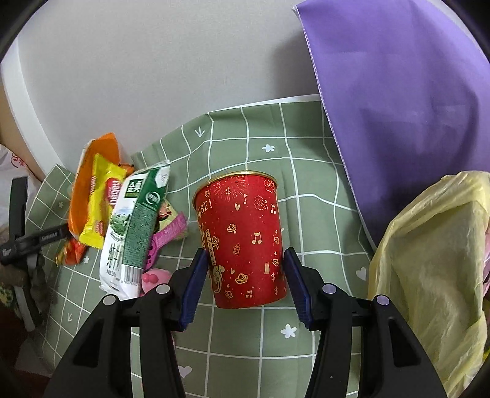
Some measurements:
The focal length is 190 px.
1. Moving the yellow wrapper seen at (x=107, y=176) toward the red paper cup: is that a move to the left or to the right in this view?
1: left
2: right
2: right
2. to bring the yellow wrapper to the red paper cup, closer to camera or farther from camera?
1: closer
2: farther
1: closer
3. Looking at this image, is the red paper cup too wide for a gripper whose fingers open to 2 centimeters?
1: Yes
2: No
1: Yes
